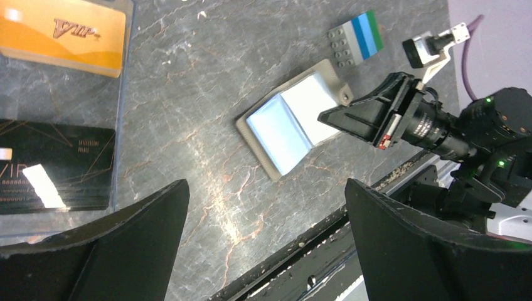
To drag the thin bright orange card at pixel 63,31 toward the middle of the image, which side of it do you hold, left or right?
right
Suppose the planner mirrors the frame horizontally. Which side, left or right, holds the thin bright orange card at pixel 63,31?
right
